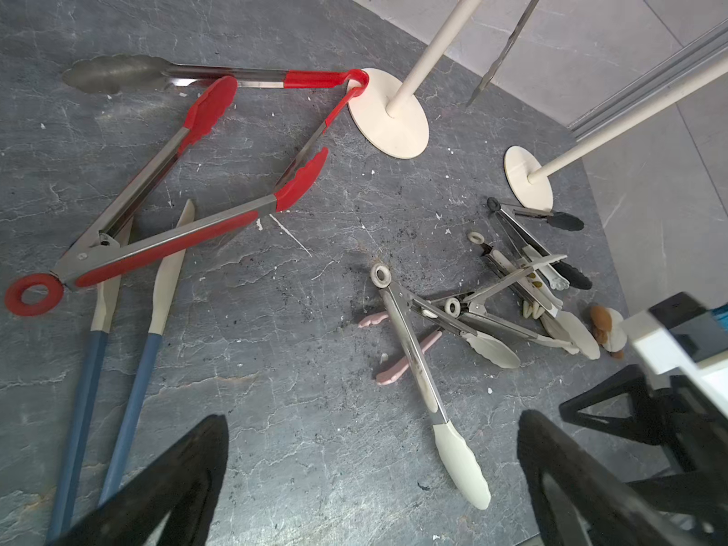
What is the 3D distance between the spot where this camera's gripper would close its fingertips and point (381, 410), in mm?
232

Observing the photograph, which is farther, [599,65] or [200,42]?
[599,65]

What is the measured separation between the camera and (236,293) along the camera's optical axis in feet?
0.912

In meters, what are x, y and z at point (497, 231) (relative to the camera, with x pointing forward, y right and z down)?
(0.483, 0.216, -0.064)

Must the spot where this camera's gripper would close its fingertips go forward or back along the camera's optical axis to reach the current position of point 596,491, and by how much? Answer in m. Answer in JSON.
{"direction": "back", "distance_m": 0.031}

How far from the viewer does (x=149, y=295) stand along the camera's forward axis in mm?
248

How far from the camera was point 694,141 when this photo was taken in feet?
1.951

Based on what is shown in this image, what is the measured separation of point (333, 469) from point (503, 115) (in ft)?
2.099

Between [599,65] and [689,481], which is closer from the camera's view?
[689,481]

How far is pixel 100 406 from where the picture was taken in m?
0.220

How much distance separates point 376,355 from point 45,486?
0.249 metres

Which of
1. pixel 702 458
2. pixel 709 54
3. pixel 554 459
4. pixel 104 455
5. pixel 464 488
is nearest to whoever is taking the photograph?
pixel 554 459

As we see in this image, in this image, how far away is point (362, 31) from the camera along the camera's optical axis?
458mm

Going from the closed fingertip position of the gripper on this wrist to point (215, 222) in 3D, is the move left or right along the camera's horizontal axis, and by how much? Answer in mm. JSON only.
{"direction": "left", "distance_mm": 113}

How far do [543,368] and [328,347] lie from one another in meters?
0.336

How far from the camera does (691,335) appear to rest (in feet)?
0.608

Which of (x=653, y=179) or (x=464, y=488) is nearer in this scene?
(x=464, y=488)

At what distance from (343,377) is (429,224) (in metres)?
0.222

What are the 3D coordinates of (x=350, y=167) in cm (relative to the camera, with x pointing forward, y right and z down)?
(37.6, -1.7, -12.3)

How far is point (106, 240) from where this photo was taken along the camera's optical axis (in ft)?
0.652

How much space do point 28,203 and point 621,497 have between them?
1.160 ft

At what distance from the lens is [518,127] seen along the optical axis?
61.4 centimetres

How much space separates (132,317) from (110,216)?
7.5cm

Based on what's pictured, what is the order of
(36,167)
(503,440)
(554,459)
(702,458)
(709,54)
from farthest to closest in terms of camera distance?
1. (709,54)
2. (503,440)
3. (36,167)
4. (702,458)
5. (554,459)

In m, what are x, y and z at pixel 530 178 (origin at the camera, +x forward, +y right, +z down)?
(0.562, 0.316, -0.168)

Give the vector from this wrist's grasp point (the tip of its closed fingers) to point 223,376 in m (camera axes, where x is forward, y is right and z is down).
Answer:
(0.160, -0.118, 0.032)

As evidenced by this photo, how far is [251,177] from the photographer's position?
0.313 metres
